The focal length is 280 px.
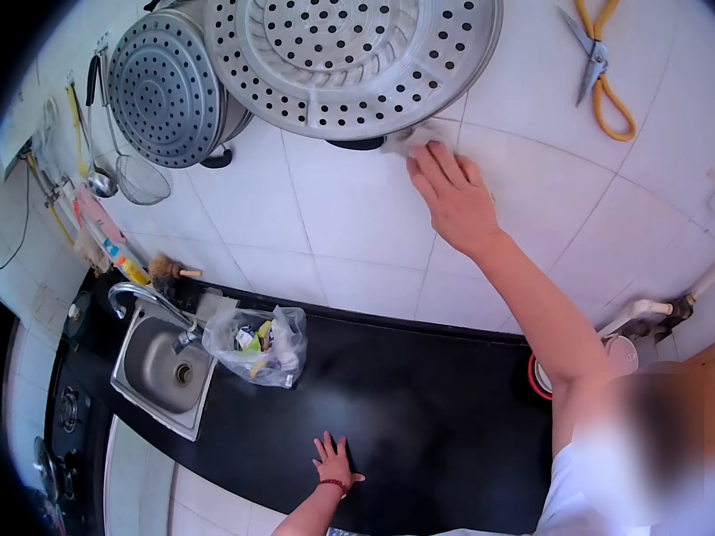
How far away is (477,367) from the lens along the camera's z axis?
0.712 m

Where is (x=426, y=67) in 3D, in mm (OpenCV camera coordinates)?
(46, -154, 164)

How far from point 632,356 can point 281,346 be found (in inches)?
37.57

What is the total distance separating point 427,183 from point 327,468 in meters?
0.608

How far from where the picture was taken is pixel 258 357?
651 millimetres

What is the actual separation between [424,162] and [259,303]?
71.9cm

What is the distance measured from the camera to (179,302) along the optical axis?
0.781 m

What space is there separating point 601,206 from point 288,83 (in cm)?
68.1

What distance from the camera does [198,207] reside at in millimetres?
570

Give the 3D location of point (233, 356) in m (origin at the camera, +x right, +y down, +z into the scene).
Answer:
(-0.329, 0.223, 0.636)

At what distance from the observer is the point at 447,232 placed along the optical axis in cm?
33.1

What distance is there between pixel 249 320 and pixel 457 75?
2.558 feet

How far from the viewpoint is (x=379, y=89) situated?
7.50 inches

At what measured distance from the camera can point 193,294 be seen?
0.829m

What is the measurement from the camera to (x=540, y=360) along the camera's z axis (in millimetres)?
268

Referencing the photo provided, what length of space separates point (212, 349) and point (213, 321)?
8.4 centimetres

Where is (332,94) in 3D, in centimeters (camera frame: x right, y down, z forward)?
(-2.6, -15.0, 20.4)

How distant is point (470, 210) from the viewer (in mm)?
314
